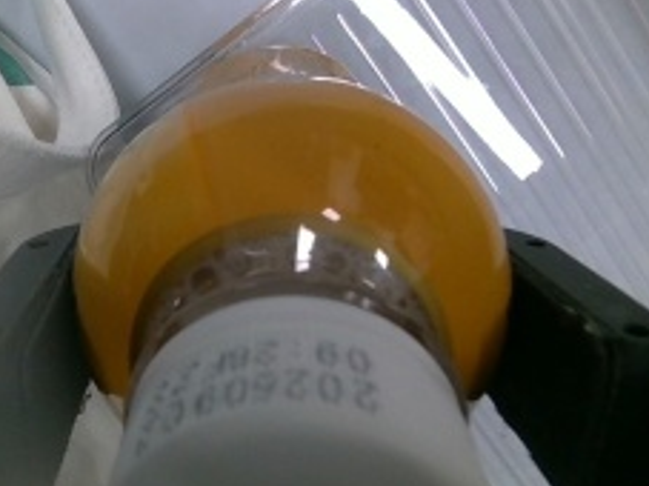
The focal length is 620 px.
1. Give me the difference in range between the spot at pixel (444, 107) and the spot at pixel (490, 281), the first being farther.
Roughly 119 millimetres farther from the camera.
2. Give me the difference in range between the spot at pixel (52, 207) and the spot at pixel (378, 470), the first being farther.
Roughly 100 millimetres farther from the camera.
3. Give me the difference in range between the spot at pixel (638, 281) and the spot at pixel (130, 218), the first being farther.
Roughly 156 millimetres farther from the camera.
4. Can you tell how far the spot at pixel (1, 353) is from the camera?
69 millimetres or so.
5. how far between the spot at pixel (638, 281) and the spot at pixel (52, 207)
~196 millimetres
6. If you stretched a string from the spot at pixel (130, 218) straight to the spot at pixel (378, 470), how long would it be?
I'd say 44 millimetres.
